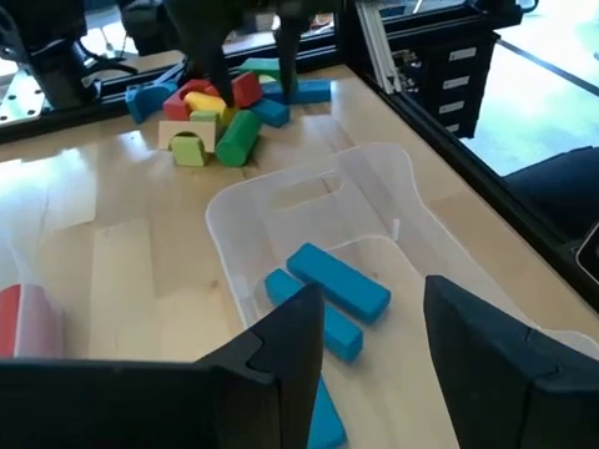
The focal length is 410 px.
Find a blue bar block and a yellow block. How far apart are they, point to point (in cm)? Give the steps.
Blue bar block: pixel (272, 111), depth ≈ 45.3 cm
Yellow block: pixel (200, 101), depth ≈ 44.7 cm
Gap in the image plane ≈ 8.0 cm
Depth gap = 45.3 - 44.7 = 0.6 cm
Distance = √(gap in the image plane² + depth gap²) = √(8.0² + 0.6²) = 8.0 cm
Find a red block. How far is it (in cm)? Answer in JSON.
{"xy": [247, 89], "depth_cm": 45.1}
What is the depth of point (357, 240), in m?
0.329
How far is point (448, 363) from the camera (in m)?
0.087
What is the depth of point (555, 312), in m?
0.272
